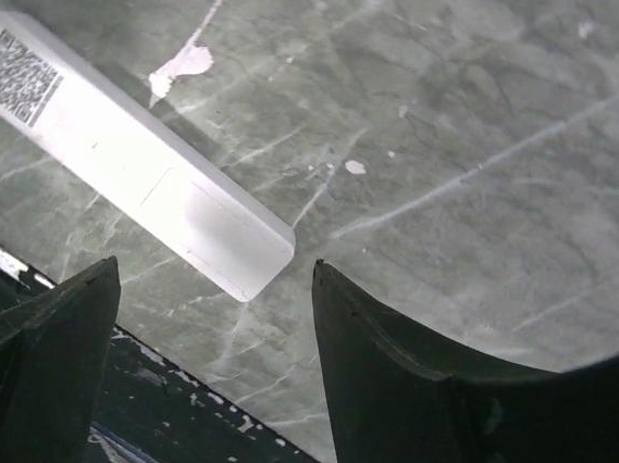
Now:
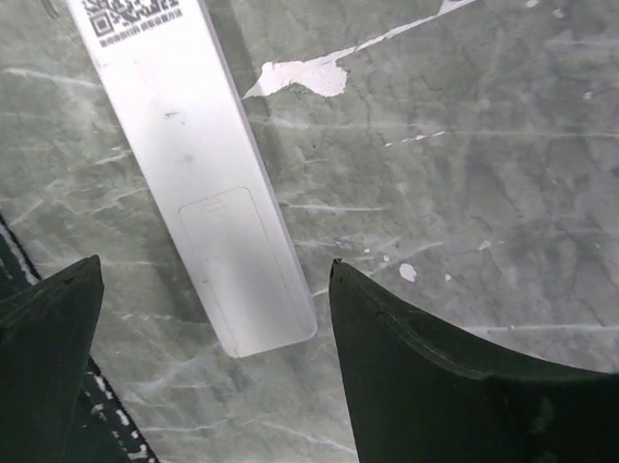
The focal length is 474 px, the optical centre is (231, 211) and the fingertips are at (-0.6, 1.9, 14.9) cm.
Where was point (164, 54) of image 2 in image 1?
[69, 108]
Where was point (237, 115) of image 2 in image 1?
[137, 121]
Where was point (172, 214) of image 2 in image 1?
[138, 214]
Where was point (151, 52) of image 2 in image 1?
[61, 112]
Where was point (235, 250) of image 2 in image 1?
[195, 218]
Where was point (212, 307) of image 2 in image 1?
[206, 269]
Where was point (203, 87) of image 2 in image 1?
[104, 115]
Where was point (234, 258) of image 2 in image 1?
[198, 224]
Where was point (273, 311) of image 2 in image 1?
[252, 250]
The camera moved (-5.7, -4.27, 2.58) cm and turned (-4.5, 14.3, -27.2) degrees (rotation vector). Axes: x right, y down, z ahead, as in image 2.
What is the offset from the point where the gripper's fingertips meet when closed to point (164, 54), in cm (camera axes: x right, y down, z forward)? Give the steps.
Same point in image 1: (69, 108)
Lens distortion: small
Corrected for the turn = (69, 108) rotated by (4.5, -14.3, 27.2) degrees = (7, -47)
Disparity in x = 7 − 164 = -157 px
Pixels from centre = 7 − 231 = -224 px
Depth = (focal length × move right − pixels from centre × move ahead) ÷ disparity = (474 × (-5.7) − (-224) × 2.58) ÷ (-157) = (-2701.8 − (-577.92)) ÷ (-157) = -2123.88 ÷ (-157) = 13.5 cm
Right of the camera = (x − centre x) × depth ÷ focal length = (164 − 231) × 13.5 ÷ 474 = -1.9 cm
Down from the camera = (y − centre y) × depth ÷ focal length = (54 − 211) × 13.5 ÷ 474 = -4.5 cm
Offset = (right, down, depth) − fingertips = (-1.9, -4.5, 13.5) − (-0.6, 1.9, 14.9) = (-1.3, -6.4, -1.4) cm
Between the fingers? no
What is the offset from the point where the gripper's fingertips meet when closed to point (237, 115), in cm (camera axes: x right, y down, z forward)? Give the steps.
Same point in image 1: (137, 121)
Lens distortion: small
Corrected for the turn = (137, 121) rotated by (4.5, -14.3, 27.2) degrees = (74, 9)
Disparity in x = 74 − 237 = -163 px
Pixels from centre = 74 − 231 = -157 px
Depth = (focal length × move right − pixels from centre × move ahead) ÷ disparity = (474 × (-5.7) − (-157) × 2.58) ÷ (-163) = (-2701.8 − (-405.06)) ÷ (-163) = -2296.74 ÷ (-163) = 14.1 cm
Right of the camera = (x − centre x) × depth ÷ focal length = (237 − 231) × 14.1 ÷ 474 = 0.2 cm
Down from the camera = (y − centre y) × depth ÷ focal length = (115 − 211) × 14.1 ÷ 474 = -2.9 cm
Offset = (right, down, depth) − fingertips = (0.2, -2.9, 14.1) − (-0.6, 1.9, 14.9) = (0.8, -4.8, -0.8) cm
Between the fingers? no
